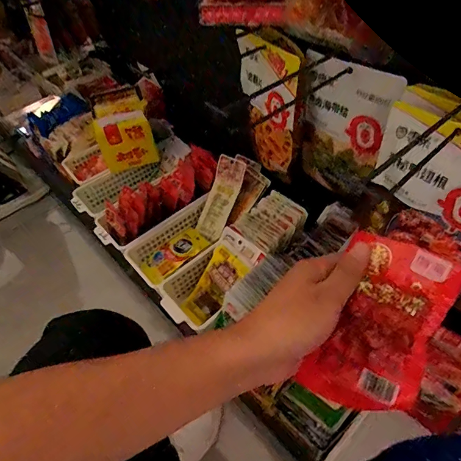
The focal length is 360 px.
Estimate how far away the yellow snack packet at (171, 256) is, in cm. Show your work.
Opposite edges: (145, 276), (201, 234)
True span ≈ 14.8 cm
Apparent span = √((201 - 145)² + (276 - 234)²) = 70 px
Distance from the camera = focal length × true span / apparent span = 360 × 14.8 / 70 = 76.1 cm
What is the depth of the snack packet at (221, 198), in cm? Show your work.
Opposite edges: (236, 158), (207, 241)
True span ≈ 19.0 cm
Apparent span = √((236 - 207)² + (241 - 158)²) = 88 px
Distance from the camera = focal length × true span / apparent span = 360 × 19.0 / 88 = 77.7 cm
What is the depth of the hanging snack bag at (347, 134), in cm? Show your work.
Opposite edges: (365, 66), (320, 184)
True span ≈ 20.8 cm
Apparent span = √((365 - 320)² + (184 - 66)²) = 126 px
Distance from the camera = focal length × true span / apparent span = 360 × 20.8 / 126 = 59.4 cm
